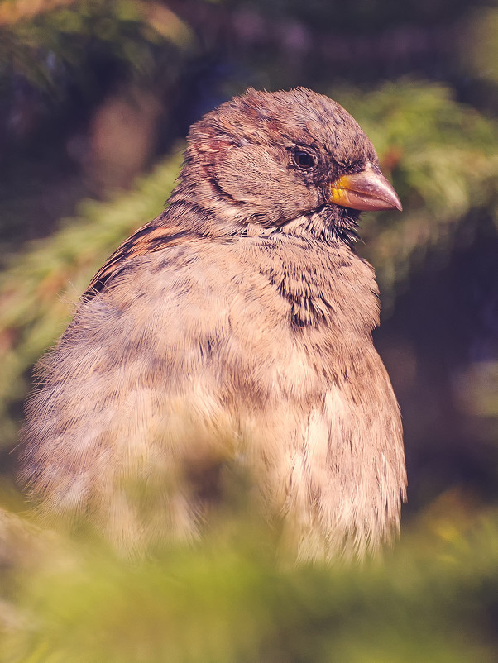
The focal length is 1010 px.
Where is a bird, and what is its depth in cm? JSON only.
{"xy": [235, 345], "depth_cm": 15.6}
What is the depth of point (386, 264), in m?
0.209
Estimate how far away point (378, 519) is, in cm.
17.2
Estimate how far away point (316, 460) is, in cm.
15.8
